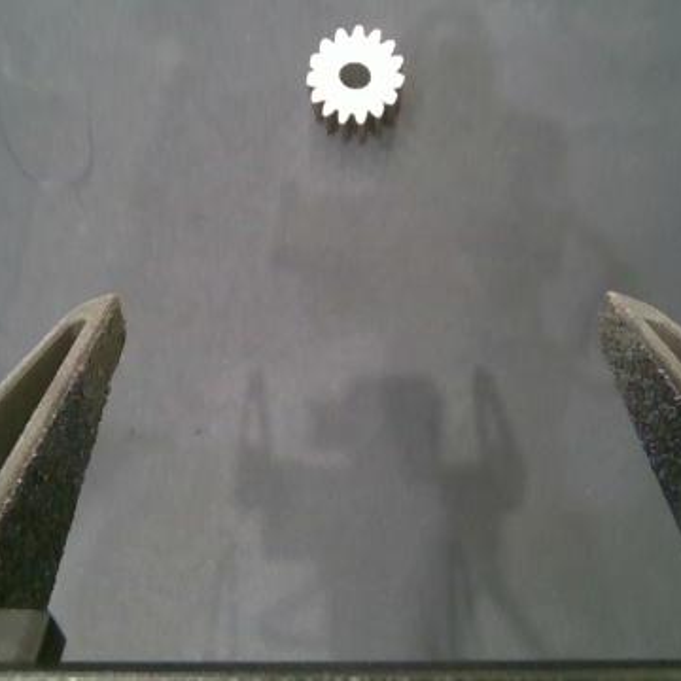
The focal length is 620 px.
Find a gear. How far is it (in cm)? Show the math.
Pixel: (356, 78)
Edge pixels: (309, 73), (400, 93)
Apparent size = √((400 - 309)² + (93 - 73)²) = 93 px
True size ≈ 4.1 cm
Distance from the camera = focal length × true size / apparent size = 620 × 4.1 / 93 = 27.3 cm
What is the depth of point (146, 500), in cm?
29.1
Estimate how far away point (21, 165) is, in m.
0.307
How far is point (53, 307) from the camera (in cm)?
30.1
